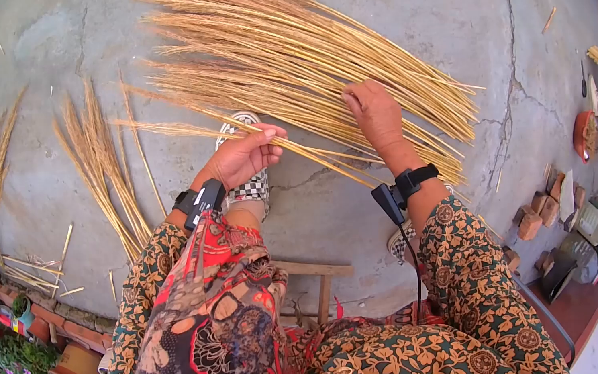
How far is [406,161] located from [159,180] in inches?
18.52

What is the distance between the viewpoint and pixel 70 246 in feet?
1.584

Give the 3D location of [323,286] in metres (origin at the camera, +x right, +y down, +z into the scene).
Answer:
(0.064, 0.250, 0.588)

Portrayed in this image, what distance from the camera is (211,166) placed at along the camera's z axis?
353 millimetres

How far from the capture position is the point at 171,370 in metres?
0.103

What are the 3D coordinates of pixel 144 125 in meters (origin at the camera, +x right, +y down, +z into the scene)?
(-0.234, -0.100, 0.317)

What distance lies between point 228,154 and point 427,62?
451 mm

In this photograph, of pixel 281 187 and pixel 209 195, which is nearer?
pixel 209 195

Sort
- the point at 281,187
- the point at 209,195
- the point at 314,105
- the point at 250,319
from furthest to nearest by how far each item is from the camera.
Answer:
the point at 281,187
the point at 314,105
the point at 209,195
the point at 250,319

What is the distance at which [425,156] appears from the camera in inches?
20.29

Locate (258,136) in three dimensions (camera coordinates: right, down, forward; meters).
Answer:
(-0.060, -0.076, 0.361)

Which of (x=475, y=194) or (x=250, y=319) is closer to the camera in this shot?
(x=250, y=319)

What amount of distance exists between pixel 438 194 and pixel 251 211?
28.6cm

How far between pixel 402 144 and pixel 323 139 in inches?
6.74

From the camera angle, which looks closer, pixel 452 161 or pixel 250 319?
pixel 250 319

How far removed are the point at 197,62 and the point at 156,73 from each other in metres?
0.084

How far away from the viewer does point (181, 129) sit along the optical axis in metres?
0.338

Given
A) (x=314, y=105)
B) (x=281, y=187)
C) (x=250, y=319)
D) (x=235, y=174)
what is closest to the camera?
(x=250, y=319)

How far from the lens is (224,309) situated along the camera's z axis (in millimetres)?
160

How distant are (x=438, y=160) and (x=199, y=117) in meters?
0.536

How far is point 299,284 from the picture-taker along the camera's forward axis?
0.657m

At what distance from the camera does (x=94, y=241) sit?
0.492 meters

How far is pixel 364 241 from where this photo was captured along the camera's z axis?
604 mm
